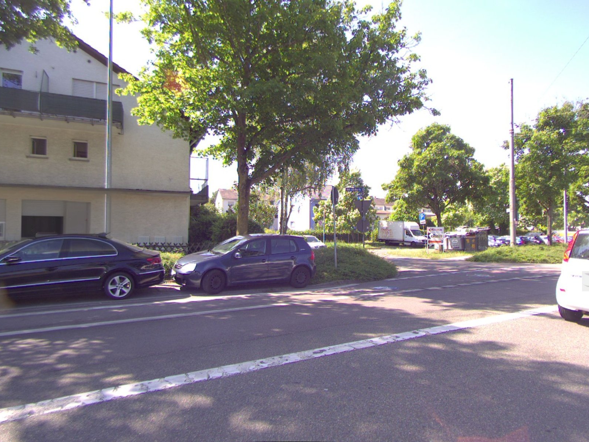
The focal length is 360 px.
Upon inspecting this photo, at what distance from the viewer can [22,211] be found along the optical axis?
621 inches

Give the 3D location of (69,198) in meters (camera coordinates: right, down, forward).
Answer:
(-10.21, -0.99, 16.40)

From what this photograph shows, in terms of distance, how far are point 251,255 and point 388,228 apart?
1571 inches

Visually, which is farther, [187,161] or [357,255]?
[187,161]

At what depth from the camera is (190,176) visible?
19606mm

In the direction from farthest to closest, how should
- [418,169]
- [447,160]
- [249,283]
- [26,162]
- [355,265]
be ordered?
[418,169]
[447,160]
[26,162]
[355,265]
[249,283]

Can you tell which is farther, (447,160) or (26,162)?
(447,160)

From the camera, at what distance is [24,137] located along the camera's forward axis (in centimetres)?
1581

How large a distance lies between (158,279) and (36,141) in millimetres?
14312

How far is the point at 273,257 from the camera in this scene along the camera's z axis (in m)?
10.1

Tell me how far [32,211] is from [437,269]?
1748cm

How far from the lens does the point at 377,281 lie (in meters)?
11.3

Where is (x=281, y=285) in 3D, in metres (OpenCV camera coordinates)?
(-0.37, 1.77, 10.37)

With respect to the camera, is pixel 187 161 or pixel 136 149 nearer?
pixel 136 149

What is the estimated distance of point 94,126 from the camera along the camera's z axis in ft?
54.2

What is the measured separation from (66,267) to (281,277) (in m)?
5.25

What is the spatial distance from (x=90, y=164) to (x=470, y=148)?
2682 cm

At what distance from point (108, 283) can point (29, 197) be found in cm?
1091

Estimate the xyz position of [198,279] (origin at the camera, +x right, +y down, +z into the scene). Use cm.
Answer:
(-245, 144, 922)

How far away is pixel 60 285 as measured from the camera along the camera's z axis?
7700 mm

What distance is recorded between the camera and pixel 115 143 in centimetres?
1717

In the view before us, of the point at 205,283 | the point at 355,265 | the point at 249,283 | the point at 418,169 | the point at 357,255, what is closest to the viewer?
the point at 205,283

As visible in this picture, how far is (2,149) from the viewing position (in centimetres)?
1547
